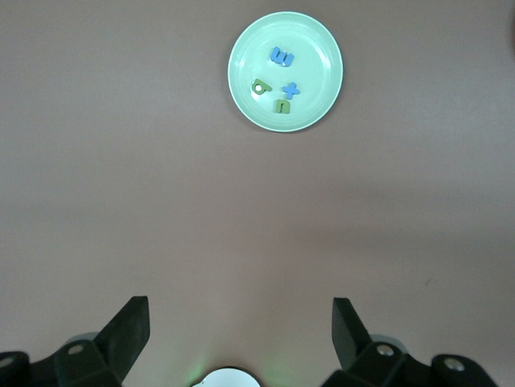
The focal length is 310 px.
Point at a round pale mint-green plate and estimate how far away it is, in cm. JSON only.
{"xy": [315, 68], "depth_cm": 55.6}
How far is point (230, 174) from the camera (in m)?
0.607
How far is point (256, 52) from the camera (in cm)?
55.4
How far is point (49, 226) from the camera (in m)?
0.646
